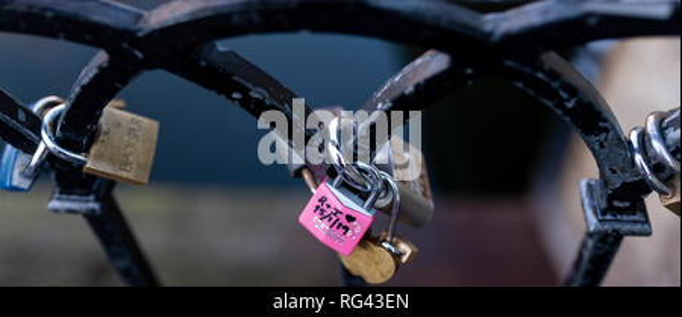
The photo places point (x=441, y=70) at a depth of 15 inches.
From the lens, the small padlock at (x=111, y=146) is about 18 inches away.
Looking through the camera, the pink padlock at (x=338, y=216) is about 18 inches away.
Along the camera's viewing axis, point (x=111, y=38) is 15 inches out.
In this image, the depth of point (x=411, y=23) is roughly 14 inches.
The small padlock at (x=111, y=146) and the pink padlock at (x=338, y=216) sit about 5 inches from each other.
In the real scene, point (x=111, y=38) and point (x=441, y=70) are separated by 6 inches, point to point.
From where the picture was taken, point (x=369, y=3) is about 14 inches away.
